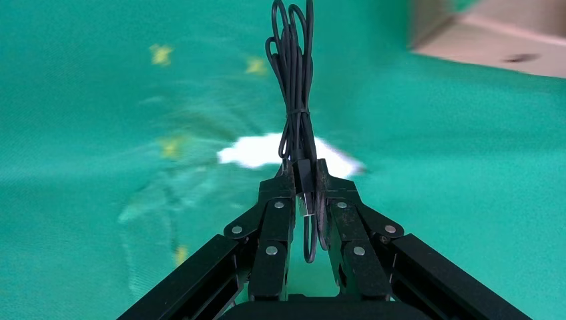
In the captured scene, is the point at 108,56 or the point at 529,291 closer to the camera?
the point at 108,56

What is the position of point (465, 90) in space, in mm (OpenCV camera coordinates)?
(162, -65, 258)

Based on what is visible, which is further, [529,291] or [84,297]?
[529,291]

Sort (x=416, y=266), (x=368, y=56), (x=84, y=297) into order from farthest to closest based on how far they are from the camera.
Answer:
(x=368, y=56) > (x=84, y=297) > (x=416, y=266)

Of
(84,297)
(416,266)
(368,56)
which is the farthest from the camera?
(368,56)

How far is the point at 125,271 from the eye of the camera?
0.184 m

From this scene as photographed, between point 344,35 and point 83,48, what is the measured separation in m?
0.190

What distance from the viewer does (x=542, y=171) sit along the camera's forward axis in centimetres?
26.7

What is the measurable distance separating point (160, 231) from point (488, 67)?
0.311 meters

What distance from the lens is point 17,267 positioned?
0.173 meters

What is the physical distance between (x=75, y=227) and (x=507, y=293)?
0.335 m

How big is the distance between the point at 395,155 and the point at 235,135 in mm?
128

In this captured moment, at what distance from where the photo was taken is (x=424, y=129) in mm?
244

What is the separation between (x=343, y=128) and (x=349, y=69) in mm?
50

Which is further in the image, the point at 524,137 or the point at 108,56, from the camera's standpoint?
the point at 524,137

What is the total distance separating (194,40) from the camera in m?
0.209

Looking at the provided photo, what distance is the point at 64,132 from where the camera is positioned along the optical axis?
18.5cm

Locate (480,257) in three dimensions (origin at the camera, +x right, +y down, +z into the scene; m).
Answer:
(0.165, 0.080, 0.243)

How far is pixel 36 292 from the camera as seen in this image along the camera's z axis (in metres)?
0.174

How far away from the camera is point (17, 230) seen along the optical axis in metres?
0.175

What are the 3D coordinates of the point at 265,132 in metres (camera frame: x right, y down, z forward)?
(-0.014, -0.022, 0.212)

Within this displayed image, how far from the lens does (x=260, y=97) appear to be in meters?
0.214

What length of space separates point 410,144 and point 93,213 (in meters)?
0.236
